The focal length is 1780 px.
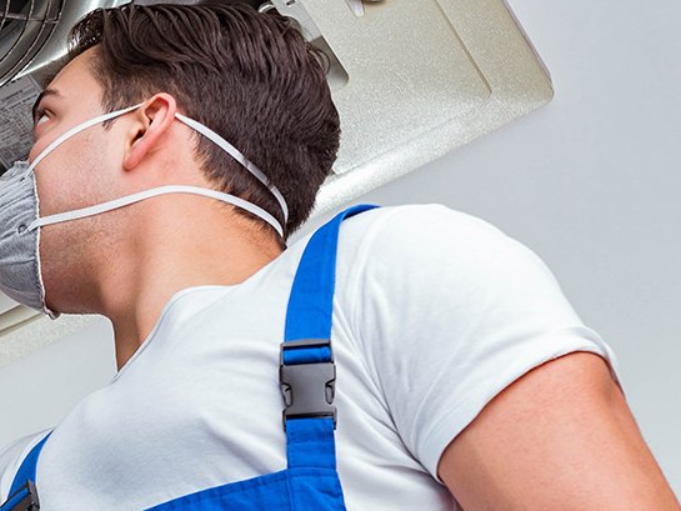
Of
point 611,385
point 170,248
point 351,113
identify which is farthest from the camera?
point 351,113

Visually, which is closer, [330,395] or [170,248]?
[330,395]

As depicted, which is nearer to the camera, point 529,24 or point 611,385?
point 611,385

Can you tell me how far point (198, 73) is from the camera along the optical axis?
6.03 ft

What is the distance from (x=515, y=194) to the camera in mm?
2500

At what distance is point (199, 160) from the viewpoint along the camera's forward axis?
179cm

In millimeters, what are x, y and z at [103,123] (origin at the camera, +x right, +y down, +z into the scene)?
(-241, -135, 1805)

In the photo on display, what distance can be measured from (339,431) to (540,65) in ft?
3.61

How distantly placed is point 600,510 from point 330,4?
1110mm

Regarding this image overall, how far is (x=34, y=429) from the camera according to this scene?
259 cm

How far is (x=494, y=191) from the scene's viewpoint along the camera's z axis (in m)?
2.49

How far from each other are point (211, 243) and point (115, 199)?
4.2 inches

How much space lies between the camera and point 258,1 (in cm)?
227

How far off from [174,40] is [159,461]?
0.60 metres

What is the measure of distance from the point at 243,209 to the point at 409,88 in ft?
1.99

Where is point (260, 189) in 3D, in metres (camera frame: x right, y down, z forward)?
(-0.08, -0.07, 1.83)

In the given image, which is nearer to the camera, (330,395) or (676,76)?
(330,395)

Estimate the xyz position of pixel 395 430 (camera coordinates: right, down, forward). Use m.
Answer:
(0.04, 0.14, 1.39)

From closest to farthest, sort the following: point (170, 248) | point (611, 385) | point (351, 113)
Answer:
1. point (611, 385)
2. point (170, 248)
3. point (351, 113)

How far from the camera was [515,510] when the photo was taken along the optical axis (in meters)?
1.28

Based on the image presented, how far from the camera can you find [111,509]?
4.63ft

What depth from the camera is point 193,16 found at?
6.20 feet

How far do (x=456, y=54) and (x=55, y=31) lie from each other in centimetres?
52
